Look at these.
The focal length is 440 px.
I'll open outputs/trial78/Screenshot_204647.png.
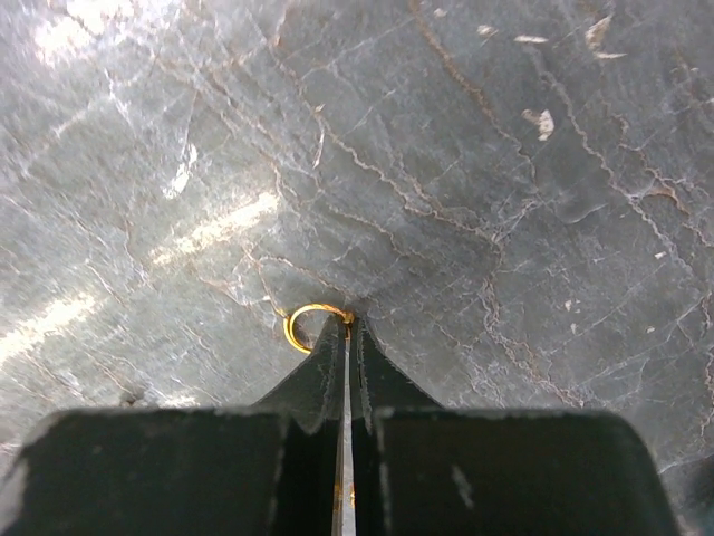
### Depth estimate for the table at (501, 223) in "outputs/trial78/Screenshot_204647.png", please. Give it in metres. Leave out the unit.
0.139

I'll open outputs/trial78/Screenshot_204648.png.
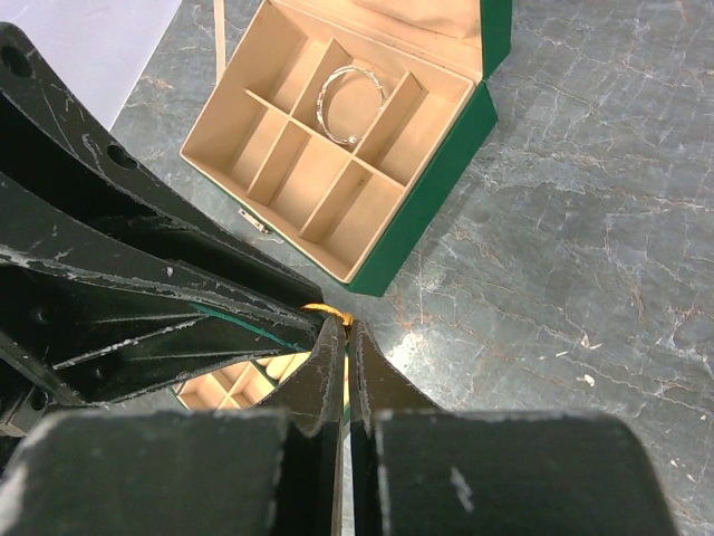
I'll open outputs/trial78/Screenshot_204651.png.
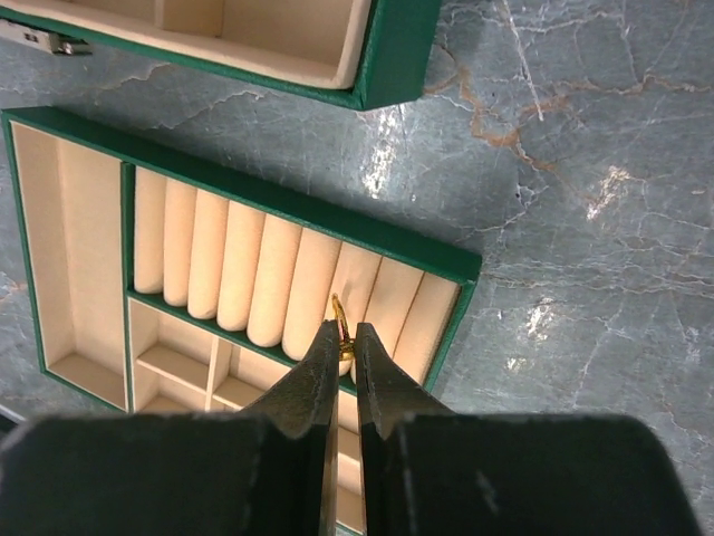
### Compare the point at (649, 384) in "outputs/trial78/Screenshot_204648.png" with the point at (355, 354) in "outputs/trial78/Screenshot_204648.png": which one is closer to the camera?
point at (355, 354) in "outputs/trial78/Screenshot_204648.png"

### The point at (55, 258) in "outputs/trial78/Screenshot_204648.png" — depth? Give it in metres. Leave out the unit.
0.106

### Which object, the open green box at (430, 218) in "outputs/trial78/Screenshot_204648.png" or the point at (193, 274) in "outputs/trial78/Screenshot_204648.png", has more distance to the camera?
open green box at (430, 218) in "outputs/trial78/Screenshot_204648.png"

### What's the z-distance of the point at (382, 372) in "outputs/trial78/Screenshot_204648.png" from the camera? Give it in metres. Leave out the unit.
0.097

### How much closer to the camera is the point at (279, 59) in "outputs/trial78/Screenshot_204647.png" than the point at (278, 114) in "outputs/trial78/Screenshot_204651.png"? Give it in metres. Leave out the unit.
0.054

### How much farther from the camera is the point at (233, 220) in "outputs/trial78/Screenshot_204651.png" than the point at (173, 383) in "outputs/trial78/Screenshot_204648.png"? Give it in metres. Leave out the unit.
0.025

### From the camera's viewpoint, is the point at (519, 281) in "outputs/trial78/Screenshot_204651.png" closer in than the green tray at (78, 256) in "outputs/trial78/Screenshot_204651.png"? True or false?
True

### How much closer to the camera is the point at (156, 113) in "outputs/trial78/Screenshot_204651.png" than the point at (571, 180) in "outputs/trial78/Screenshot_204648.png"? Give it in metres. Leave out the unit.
0.123

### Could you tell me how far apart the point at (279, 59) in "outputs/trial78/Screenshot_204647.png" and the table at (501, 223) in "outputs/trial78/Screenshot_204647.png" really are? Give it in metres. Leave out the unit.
0.082

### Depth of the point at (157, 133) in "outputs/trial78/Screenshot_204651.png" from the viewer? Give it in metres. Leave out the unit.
0.194

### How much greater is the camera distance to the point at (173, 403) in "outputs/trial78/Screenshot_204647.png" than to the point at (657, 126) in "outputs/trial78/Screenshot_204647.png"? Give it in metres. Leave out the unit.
0.043

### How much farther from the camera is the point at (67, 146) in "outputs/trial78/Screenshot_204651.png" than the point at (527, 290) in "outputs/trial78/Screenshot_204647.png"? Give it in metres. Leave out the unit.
0.057

